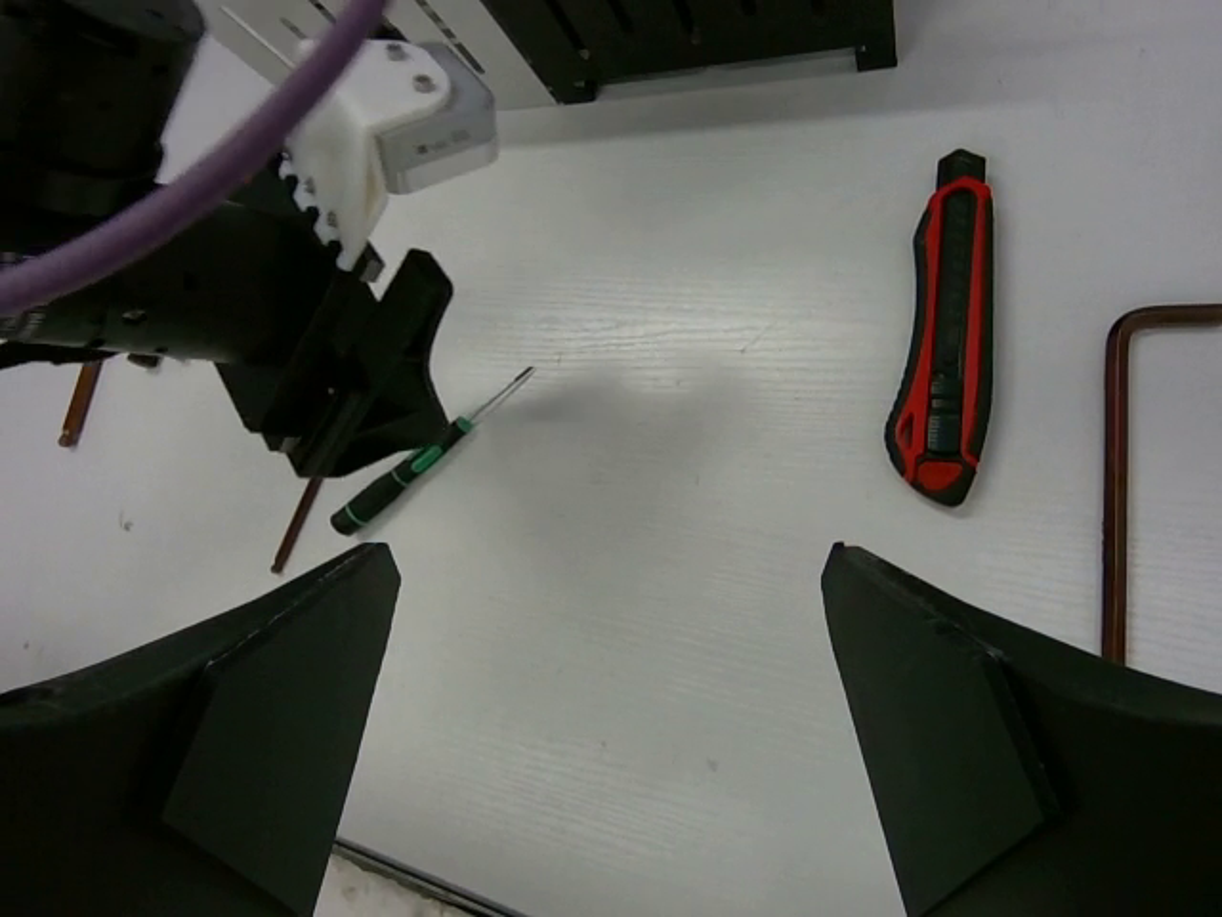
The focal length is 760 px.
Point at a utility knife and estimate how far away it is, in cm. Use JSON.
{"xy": [948, 323], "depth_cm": 31.9}
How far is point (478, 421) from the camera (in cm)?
42.5
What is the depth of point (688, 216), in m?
0.398
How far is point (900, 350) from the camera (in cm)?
34.1
